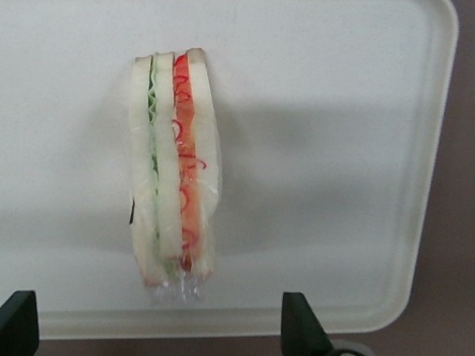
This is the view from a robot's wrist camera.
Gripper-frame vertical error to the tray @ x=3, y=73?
The gripper should go 0.093 m up.

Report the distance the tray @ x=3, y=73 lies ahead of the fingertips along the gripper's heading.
That'd be 0.135 m.

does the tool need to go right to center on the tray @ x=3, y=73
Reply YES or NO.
NO

